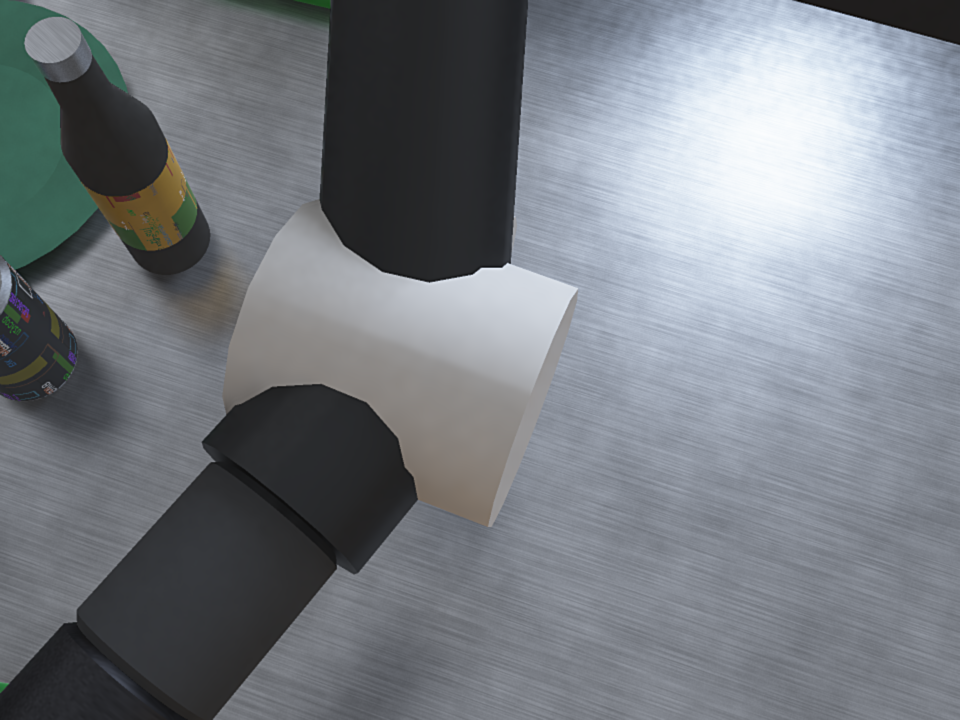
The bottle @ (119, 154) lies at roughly 62.8 cm from the camera.
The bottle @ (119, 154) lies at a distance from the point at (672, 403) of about 39.8 cm.
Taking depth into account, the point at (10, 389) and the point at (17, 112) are 24.1 cm apart.
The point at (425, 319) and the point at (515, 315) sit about 2.9 cm from each other.
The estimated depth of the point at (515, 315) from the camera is 34.2 cm.
